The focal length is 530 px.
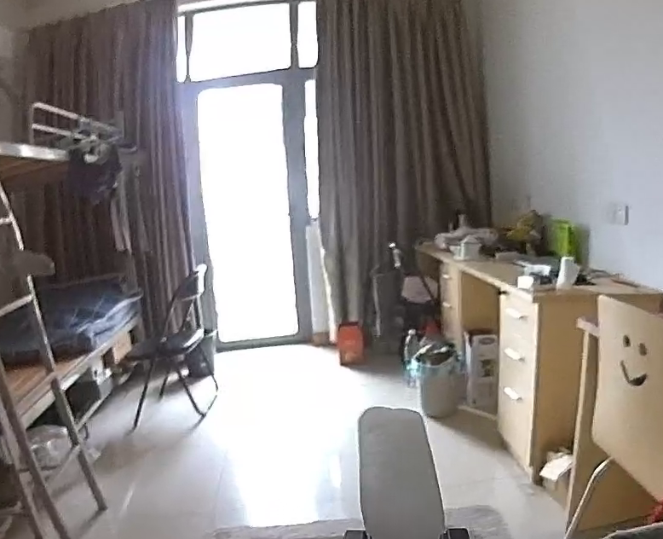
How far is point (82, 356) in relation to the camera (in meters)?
2.578

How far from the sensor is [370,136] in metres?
3.619

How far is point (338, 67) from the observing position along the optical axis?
355.7 cm

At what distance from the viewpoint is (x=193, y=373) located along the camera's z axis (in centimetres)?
325.3

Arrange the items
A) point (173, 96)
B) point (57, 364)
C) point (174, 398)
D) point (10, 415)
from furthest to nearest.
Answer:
point (173, 96), point (174, 398), point (57, 364), point (10, 415)

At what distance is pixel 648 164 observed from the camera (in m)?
1.816

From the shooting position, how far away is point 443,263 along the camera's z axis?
9.421 feet

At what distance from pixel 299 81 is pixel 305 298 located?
1.624 m

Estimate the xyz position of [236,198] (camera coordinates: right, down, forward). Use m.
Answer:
(-0.691, -0.537, 3.792)

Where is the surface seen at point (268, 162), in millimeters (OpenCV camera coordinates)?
(-462, -793, 3788)

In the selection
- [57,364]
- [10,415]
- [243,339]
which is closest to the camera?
[10,415]

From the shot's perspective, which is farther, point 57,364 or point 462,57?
point 462,57

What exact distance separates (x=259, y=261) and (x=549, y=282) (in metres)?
2.445

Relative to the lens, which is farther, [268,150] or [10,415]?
[268,150]

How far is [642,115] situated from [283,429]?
7.121ft

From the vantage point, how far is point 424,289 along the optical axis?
10.263ft

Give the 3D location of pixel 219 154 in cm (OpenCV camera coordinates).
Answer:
(-81.8, -86.3, 374.5)

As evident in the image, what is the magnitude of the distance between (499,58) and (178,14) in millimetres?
2260

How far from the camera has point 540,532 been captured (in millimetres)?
1492

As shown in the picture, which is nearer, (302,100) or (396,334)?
(396,334)

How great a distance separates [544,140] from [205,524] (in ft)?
8.359

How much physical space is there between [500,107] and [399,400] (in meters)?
2.073

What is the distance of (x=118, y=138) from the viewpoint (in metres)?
3.255
